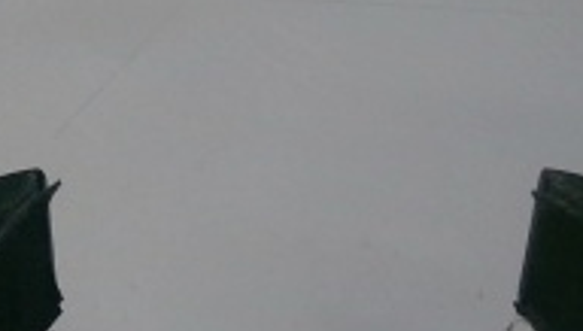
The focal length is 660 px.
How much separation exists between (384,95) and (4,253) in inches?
8.35

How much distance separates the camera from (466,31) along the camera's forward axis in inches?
12.02

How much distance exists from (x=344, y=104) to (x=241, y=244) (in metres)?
0.083

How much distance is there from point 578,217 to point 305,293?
4.59 inches

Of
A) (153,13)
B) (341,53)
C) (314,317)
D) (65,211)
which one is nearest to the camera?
(314,317)

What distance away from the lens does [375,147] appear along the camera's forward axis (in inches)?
9.70

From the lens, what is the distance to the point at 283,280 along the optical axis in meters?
0.199

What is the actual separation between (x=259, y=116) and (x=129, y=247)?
0.081 m

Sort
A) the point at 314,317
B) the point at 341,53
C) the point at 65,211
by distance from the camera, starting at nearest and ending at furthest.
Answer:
the point at 314,317, the point at 65,211, the point at 341,53

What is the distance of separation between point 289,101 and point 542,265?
185 millimetres

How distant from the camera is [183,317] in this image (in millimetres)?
191

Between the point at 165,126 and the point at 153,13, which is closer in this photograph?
the point at 165,126

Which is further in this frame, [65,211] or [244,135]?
[244,135]

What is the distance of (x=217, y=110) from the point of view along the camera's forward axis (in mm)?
272

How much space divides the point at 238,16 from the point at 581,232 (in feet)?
0.879

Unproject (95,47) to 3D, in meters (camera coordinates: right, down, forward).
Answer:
(-0.097, -0.059, 0.322)

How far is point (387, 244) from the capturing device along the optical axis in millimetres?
209

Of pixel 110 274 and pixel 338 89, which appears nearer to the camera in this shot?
pixel 110 274

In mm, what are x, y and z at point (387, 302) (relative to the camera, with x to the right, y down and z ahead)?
(27, 39, 191)

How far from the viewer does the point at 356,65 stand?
0.952 feet

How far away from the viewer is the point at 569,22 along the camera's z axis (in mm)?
304

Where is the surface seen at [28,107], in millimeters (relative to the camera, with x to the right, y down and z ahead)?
(-116, -26, 284)

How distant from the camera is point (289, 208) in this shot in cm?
22.4
